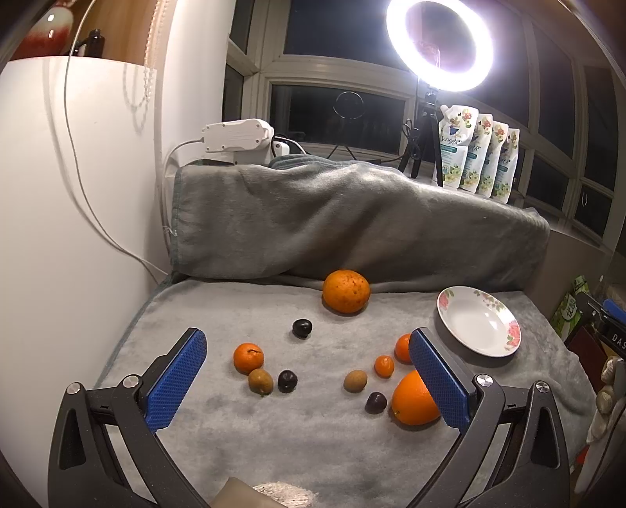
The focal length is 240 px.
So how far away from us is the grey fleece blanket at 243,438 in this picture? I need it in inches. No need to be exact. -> 7 inches.
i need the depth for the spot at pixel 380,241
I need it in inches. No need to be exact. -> 15 inches.
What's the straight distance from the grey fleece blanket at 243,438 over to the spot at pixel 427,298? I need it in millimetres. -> 380 millimetres.
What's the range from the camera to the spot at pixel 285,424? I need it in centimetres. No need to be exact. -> 21 centimetres.
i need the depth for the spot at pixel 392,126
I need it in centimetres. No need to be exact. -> 99 centimetres.
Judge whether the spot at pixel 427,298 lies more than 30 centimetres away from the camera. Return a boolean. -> True
